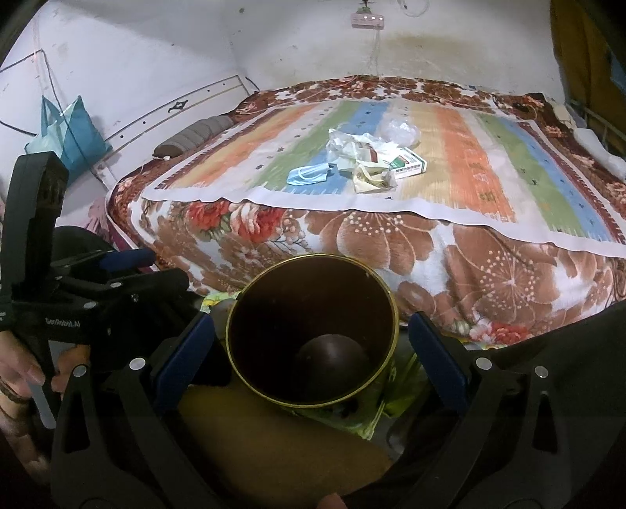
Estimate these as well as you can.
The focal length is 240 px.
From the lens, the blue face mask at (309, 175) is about 46.7 cm away.
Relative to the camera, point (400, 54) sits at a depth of 94.8 cm.
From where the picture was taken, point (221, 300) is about 69.8 cm away.
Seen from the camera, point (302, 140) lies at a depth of 67.1 cm.
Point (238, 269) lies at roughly 57.5 cm from the camera.
